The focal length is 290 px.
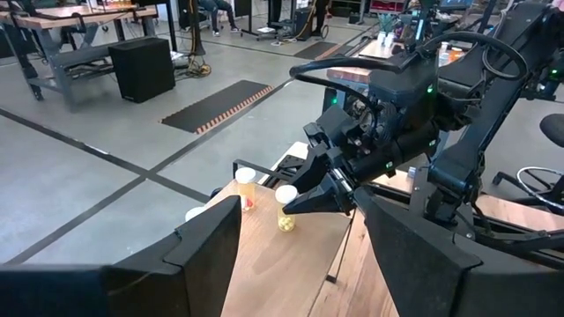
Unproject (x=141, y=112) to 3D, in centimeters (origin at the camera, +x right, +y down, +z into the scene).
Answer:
(-147.9, -50.6, 295.0)

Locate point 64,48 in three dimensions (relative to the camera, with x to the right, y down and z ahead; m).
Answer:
(-2.296, -1.176, 2.959)

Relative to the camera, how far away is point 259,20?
6298 mm

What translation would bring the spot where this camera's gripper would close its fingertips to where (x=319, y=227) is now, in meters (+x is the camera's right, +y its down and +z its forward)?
(0.037, 0.070, 0.271)

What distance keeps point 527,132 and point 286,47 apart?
399.2 centimetres

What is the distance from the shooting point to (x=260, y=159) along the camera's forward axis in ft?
7.565

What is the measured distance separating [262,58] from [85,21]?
8.492ft

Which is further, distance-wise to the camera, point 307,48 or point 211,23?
point 211,23

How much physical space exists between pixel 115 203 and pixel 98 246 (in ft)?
1.149

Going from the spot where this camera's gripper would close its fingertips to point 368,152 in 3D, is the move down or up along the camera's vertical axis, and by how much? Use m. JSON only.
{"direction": "up", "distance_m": 0.029}

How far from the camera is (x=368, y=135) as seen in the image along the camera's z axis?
13.37 inches

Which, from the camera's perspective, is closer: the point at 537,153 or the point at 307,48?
the point at 537,153

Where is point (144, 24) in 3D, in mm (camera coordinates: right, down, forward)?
(-1723, -1699, 3511)

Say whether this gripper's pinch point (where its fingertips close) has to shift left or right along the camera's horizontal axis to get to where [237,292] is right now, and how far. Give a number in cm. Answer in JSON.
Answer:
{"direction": "left", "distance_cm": 5.9}

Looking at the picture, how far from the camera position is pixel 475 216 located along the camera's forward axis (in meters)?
0.592

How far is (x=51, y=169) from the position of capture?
2.107 m

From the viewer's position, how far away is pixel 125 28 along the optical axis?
11.797 ft

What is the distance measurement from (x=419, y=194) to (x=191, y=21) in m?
4.609

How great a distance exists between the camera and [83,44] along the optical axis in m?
2.977

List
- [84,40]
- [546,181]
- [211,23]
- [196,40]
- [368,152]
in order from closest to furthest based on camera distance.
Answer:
1. [368,152]
2. [546,181]
3. [84,40]
4. [196,40]
5. [211,23]

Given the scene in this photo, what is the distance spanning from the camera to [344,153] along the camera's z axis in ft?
1.146

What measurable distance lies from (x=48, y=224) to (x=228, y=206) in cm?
210.9

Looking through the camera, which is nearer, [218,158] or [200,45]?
[218,158]

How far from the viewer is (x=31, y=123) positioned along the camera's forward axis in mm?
2673

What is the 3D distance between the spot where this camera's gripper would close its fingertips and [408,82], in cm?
24.9

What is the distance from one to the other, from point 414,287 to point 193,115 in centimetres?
305.5

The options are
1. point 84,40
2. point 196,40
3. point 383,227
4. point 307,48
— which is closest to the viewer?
point 383,227
